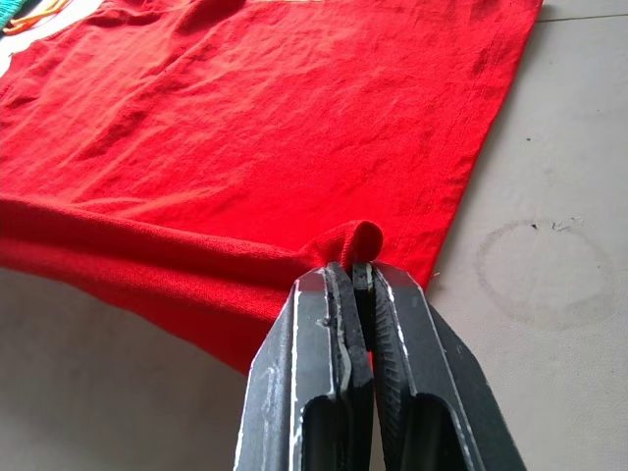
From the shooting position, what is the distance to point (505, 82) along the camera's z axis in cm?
19.6

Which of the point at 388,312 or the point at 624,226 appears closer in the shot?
the point at 388,312

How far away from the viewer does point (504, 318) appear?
14.8 cm

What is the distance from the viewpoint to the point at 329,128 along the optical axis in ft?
0.693

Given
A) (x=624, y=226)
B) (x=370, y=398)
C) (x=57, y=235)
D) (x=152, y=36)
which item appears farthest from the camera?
(x=152, y=36)

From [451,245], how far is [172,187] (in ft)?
0.495

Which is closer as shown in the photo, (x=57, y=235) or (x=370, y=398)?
(x=370, y=398)

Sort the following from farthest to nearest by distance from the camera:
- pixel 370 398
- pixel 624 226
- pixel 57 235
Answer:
pixel 57 235 → pixel 624 226 → pixel 370 398

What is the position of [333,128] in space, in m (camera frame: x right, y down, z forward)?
(0.011, -0.058, 0.211)

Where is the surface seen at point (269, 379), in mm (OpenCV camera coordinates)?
(-7, 23, 61)

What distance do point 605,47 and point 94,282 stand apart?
27.1 centimetres

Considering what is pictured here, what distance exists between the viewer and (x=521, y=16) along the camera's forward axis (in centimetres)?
21.3

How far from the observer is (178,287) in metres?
0.148

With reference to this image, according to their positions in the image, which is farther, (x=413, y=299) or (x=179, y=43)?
(x=179, y=43)

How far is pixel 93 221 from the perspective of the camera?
176 millimetres

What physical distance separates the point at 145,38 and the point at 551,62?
1.022 feet

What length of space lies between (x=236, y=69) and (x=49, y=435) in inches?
9.33

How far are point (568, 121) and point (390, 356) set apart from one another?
6.64 inches

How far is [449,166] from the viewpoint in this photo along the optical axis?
0.592ft

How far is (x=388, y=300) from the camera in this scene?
0.248 feet

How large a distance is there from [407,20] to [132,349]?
249 millimetres

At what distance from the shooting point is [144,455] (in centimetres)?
16.1

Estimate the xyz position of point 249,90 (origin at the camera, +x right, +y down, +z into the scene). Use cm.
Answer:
(-4.1, -9.3, 24.9)
